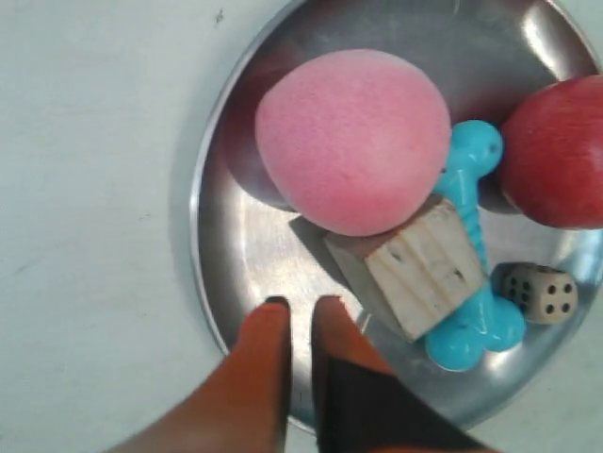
Prompt: In terms of distance to the camera, which is greater: the spot at pixel (528, 45) or the spot at pixel (573, 99)?
Response: The spot at pixel (528, 45)

Prompt: In terms of distance to the camera, which is greater: the spot at pixel (460, 267) or the spot at pixel (311, 109)?
Response: The spot at pixel (460, 267)

Prompt: Depth reading at the spot at pixel (201, 307) (cm)?
Response: 22.2cm

Prompt: Looking at this photo, what's the depth of the spot at pixel (121, 162) (cm)?
Response: 21.5cm

